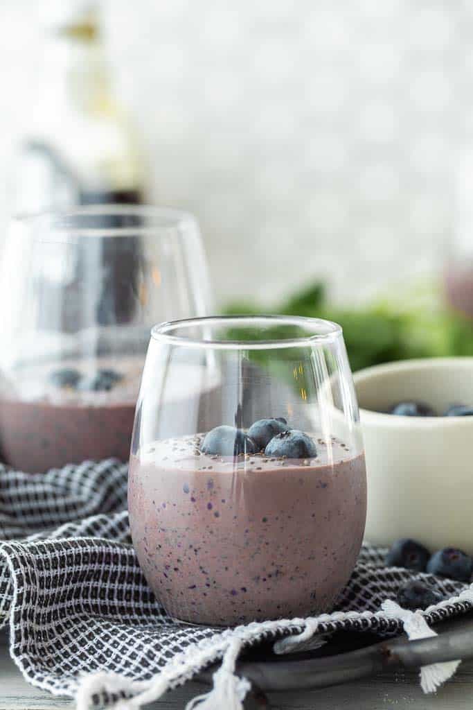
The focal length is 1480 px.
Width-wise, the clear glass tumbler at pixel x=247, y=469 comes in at 0.082 m.
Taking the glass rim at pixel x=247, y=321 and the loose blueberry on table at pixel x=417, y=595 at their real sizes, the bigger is the glass rim.
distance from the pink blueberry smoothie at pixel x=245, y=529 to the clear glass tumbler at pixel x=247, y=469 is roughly 0.021 m
